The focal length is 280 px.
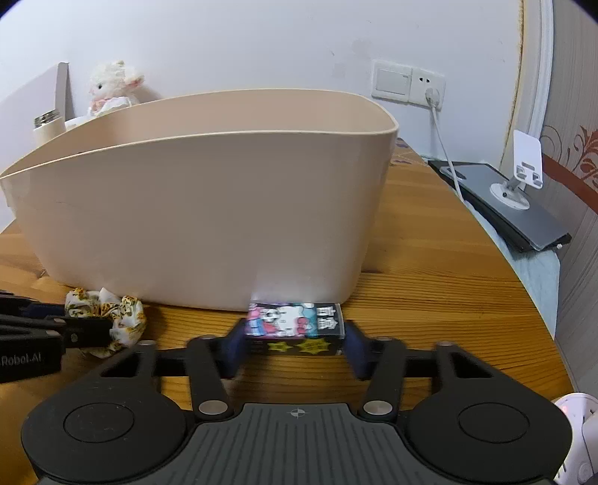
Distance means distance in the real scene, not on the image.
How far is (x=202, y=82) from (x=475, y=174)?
0.64 m

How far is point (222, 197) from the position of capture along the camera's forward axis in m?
0.11

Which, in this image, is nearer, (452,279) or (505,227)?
(452,279)

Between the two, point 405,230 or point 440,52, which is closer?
point 405,230

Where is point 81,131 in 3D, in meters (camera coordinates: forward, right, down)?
(0.210, -0.237, -0.142)

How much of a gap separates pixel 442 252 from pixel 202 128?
279 millimetres

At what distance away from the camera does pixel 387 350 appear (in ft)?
0.28

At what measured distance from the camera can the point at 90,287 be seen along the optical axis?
16.2 cm

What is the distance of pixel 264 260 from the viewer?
134 millimetres

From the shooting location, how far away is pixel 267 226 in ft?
0.39

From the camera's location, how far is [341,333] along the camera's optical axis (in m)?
0.13

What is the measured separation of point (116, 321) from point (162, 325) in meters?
0.03

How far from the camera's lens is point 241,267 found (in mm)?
138

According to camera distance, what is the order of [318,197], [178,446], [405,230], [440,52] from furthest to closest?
1. [440,52]
2. [405,230]
3. [318,197]
4. [178,446]

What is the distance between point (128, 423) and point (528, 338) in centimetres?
24.3

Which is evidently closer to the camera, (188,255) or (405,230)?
(188,255)

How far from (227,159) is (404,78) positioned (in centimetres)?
58.5

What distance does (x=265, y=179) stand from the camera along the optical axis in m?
0.10

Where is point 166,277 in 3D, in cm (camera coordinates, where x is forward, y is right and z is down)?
(14.6, -7.5, 0.9)

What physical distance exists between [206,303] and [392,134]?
13.7 cm

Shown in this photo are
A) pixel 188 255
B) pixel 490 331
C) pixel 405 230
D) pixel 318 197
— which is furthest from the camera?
pixel 405 230

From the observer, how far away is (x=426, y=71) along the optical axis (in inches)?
18.16

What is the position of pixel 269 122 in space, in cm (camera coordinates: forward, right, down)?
(26.4, -3.0, -14.4)
